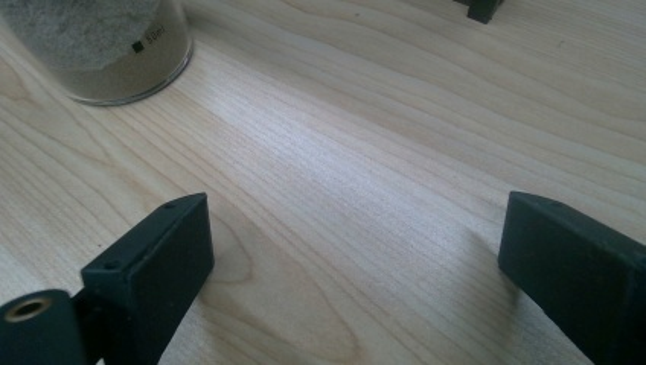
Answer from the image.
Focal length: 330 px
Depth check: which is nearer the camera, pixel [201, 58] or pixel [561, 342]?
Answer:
pixel [561, 342]
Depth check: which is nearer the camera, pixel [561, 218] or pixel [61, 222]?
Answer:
pixel [561, 218]
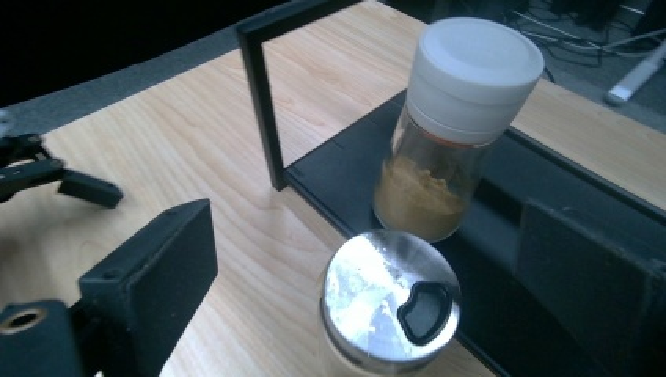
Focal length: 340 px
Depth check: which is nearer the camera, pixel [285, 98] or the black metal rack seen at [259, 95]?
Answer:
the black metal rack seen at [259, 95]
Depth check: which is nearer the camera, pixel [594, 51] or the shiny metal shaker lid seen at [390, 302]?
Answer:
the shiny metal shaker lid seen at [390, 302]
